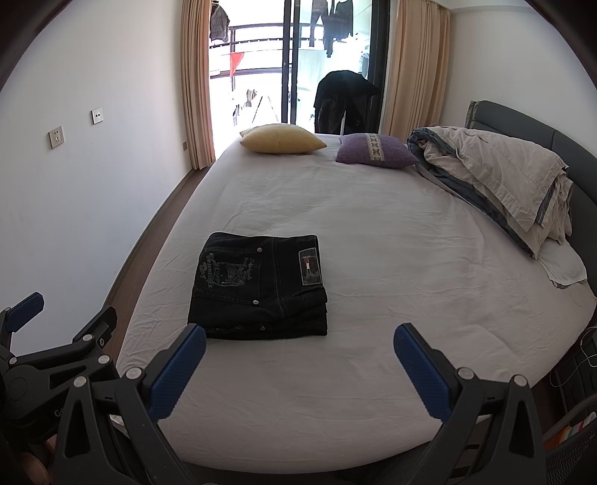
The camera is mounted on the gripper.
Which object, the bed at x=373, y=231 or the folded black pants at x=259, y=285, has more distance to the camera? The bed
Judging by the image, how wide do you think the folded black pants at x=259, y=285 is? 0.227 meters
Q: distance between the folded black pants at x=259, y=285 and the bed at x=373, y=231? 0.358 meters
